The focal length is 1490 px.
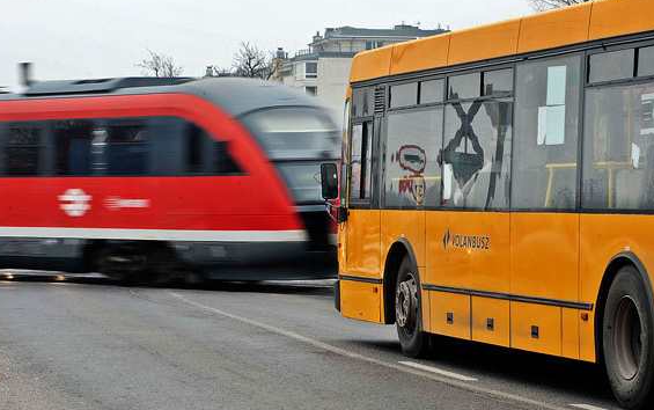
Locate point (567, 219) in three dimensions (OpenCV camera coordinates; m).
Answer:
(1.72, 0.10, 10.64)

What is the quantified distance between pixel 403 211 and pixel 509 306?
2.48 m

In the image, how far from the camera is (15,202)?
28.5 m

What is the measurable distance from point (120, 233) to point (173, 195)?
1.50 m

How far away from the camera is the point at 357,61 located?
15.3 m

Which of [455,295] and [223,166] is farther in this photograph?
[223,166]

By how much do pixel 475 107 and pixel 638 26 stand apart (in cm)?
273

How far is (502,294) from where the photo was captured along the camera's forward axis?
38.2 feet

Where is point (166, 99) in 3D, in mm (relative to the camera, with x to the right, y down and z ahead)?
(-2863, -1885, 26539)

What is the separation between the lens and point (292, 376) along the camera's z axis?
38.8ft

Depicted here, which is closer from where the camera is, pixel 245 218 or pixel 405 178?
pixel 405 178

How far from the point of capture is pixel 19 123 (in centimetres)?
2863

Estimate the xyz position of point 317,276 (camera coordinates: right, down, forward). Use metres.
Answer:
(-0.16, 1.22, 25.58)

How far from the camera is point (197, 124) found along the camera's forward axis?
1024 inches

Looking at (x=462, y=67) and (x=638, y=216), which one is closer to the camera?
(x=638, y=216)

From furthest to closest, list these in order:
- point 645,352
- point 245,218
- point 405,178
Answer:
1. point 245,218
2. point 405,178
3. point 645,352

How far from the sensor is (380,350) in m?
14.6

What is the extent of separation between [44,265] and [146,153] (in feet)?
11.7

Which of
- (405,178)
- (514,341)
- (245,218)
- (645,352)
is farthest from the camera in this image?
(245,218)

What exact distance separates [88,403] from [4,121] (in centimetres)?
1949

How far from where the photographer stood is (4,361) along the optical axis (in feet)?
42.3

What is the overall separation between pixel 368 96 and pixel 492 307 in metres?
3.71

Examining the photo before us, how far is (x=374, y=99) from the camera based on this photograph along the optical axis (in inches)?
580
